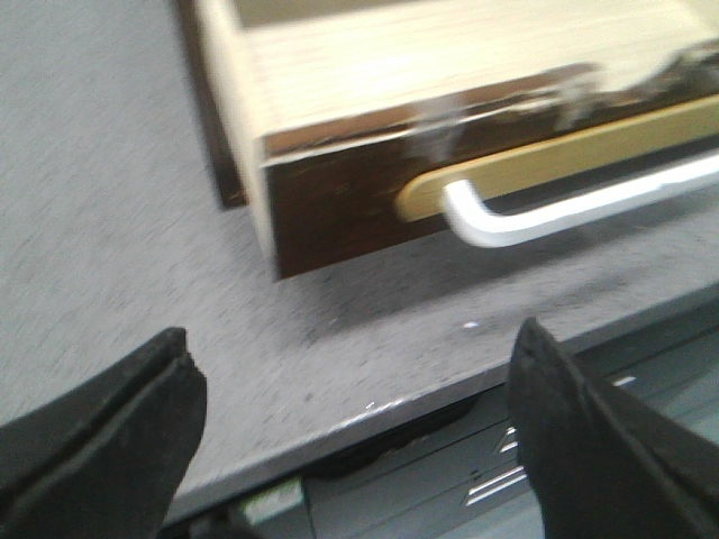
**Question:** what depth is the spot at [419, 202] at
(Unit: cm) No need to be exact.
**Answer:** It's roughly 23 centimetres from the lens.

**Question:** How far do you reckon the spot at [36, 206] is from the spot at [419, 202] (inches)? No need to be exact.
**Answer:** 13 inches or so.

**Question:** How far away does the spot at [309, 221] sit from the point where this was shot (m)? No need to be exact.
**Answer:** Estimated at 0.22 metres.

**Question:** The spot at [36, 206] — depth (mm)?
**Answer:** Depth: 415 millimetres.

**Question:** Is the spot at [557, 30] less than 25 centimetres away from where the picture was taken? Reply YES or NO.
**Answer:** NO

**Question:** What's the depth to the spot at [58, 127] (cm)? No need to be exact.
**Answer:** I'd say 47 centimetres.

